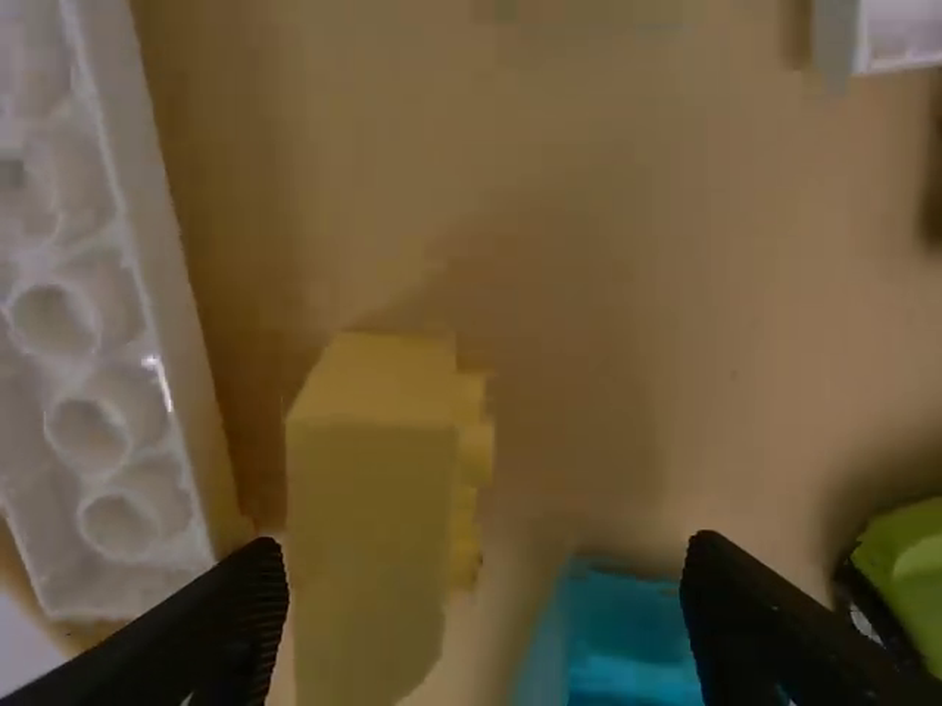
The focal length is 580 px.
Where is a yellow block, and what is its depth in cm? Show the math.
Pixel: (371, 515)
Endpoints: (286, 518), (474, 520)
Size in pixels = sqrt((474 - 286)^2 + (520 - 518)^2) = 188 px
True size: about 2.4 cm
Depth = focal length * true size / size in pixels = 580 * 2.4 / 188 = 7.4 cm
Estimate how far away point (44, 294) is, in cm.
8.0
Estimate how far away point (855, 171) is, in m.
0.090
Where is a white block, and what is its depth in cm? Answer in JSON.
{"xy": [124, 337], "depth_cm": 8.2}
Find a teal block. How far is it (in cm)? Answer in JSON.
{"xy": [627, 642], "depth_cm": 9.9}
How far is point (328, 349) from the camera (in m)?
0.088
